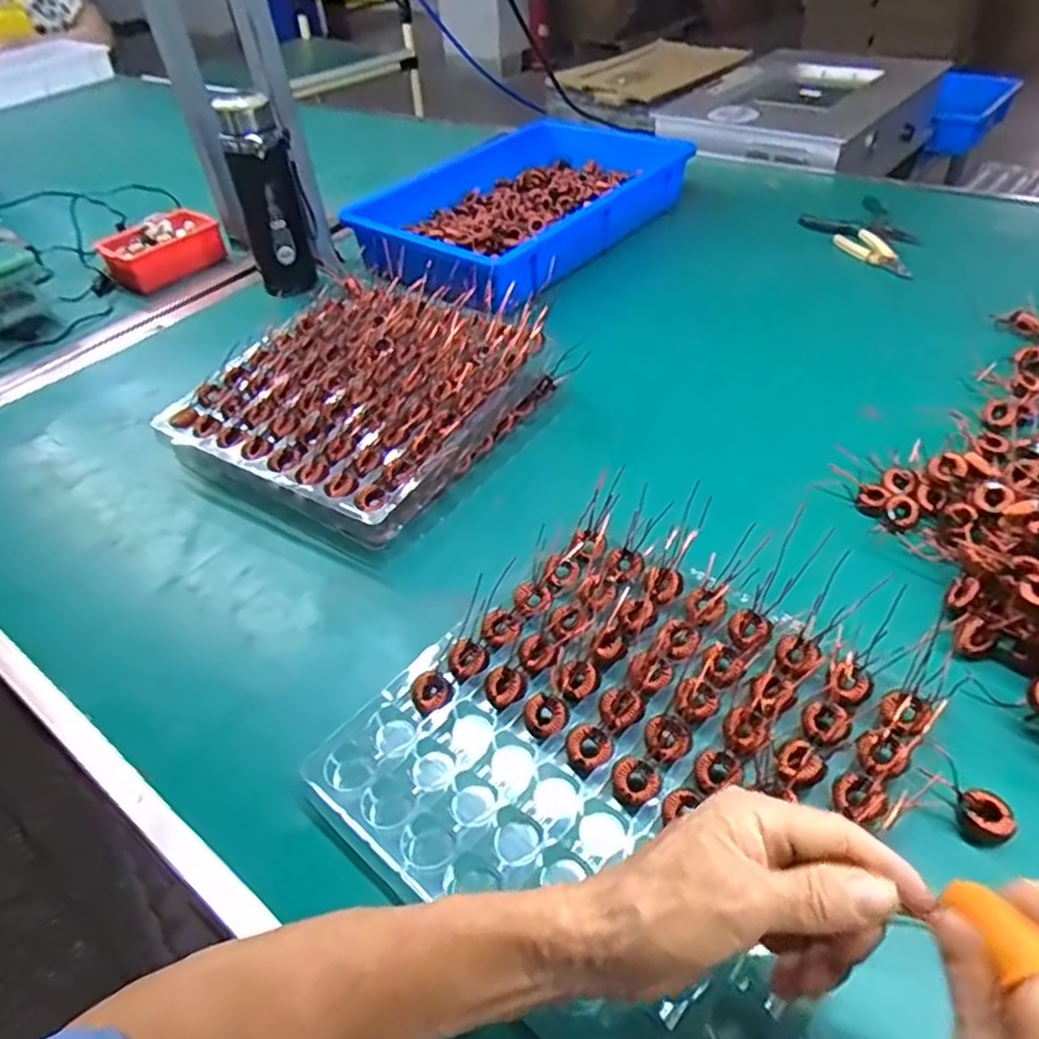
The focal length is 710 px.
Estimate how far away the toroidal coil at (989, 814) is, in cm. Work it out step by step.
Opposite edges: (955, 819), (1015, 819)
Physical span ≈ 3.3 cm
Apparent span = 1015 − 955 = 60 px
Depth = focal length × physical span / apparent span = 710 × 3.3 / 60 = 39.0 cm
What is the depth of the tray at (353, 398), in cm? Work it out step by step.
Opposite edges: (262, 509), (533, 305)
Physical span ≈ 32.2 cm
Apparent span = √((533 − 262)² + (509 − 305)²) = 339 px
Depth = focal length × physical span / apparent span = 710 × 32.2 / 339 = 67.4 cm
